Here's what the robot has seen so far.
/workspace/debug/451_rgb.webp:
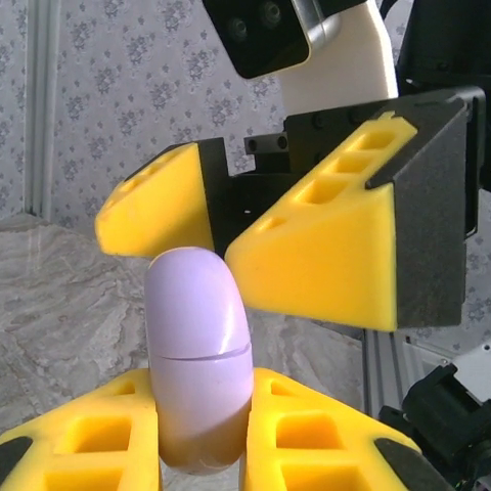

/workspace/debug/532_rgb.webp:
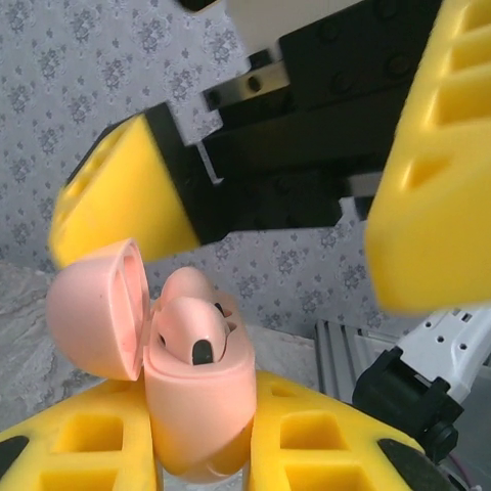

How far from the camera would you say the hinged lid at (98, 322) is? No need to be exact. 65 millimetres
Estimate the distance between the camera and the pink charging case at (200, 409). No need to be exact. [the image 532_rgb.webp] 65 millimetres
